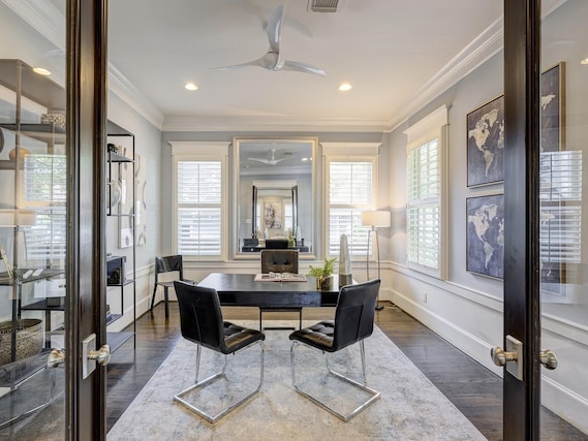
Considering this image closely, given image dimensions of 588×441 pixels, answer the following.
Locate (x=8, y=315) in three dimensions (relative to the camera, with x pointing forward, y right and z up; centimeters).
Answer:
(155, -143, -48)

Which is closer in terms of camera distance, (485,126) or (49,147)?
(49,147)

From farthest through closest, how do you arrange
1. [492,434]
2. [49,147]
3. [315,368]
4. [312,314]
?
[312,314]
[315,368]
[492,434]
[49,147]

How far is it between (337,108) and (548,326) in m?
4.12

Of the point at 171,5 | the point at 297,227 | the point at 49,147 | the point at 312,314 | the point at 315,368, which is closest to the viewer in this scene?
the point at 49,147

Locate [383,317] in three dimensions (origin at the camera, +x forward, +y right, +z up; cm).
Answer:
(425, 122, -132)

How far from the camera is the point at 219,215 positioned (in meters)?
5.02

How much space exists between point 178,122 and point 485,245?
14.8 feet

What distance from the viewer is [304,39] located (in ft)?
9.24

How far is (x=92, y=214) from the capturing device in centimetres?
86

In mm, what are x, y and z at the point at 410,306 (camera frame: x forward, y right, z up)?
(4342, 1620, -1191)

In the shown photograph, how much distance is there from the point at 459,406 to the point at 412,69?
3180 millimetres

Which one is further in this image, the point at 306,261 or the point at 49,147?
the point at 306,261

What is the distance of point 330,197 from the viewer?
16.7 feet

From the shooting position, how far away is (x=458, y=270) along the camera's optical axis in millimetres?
3293

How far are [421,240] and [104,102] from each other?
3.88 metres

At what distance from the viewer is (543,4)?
0.85 m

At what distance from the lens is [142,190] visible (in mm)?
4193

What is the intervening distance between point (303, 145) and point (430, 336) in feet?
10.7

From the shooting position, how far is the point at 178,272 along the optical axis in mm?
4883

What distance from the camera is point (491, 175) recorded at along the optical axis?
9.05 feet

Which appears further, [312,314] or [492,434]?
[312,314]

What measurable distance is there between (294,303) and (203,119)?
352 cm
